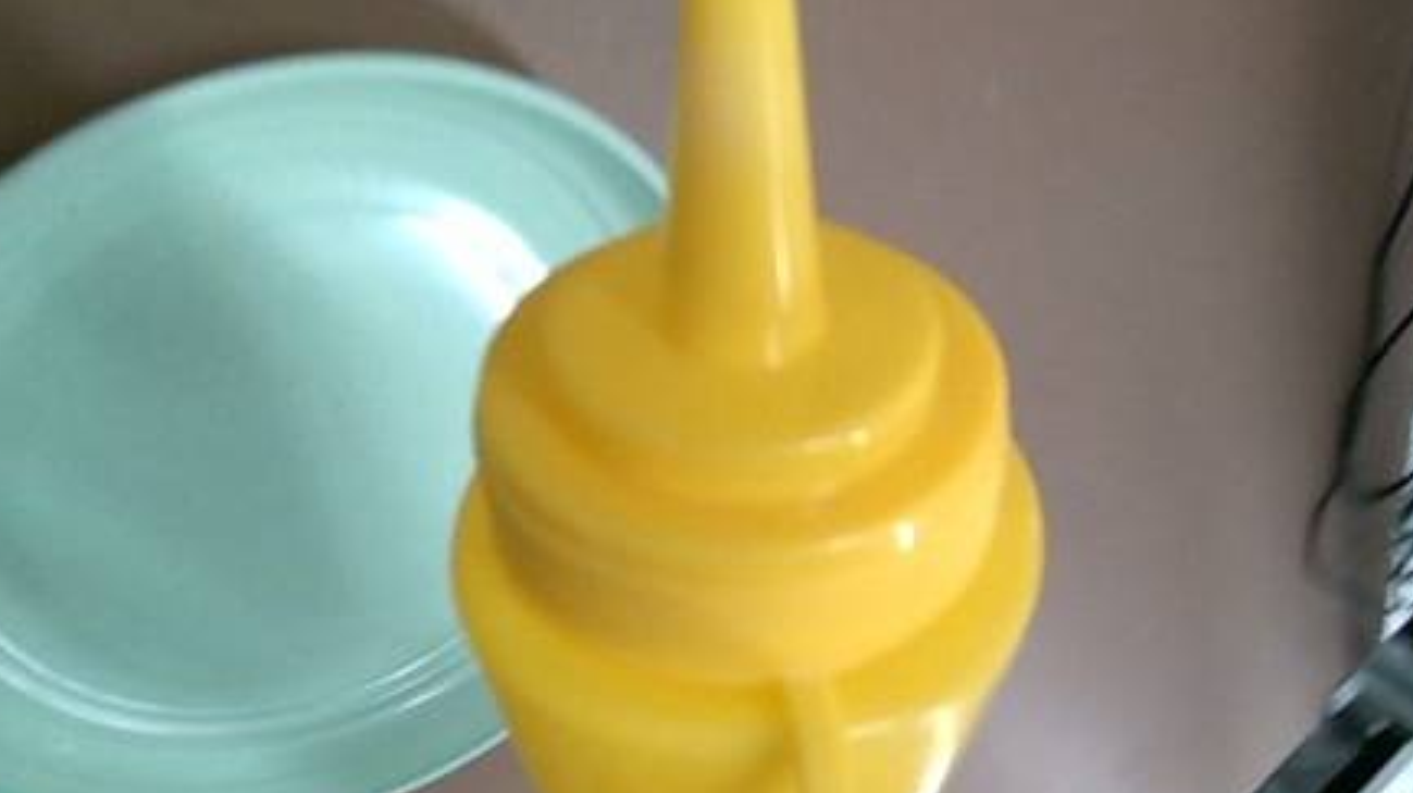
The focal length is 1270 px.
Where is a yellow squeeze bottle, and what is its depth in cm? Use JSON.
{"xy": [752, 513], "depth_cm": 9.6}
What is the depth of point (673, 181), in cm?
9.7
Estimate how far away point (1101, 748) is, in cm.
77.1
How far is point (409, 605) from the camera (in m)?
0.332
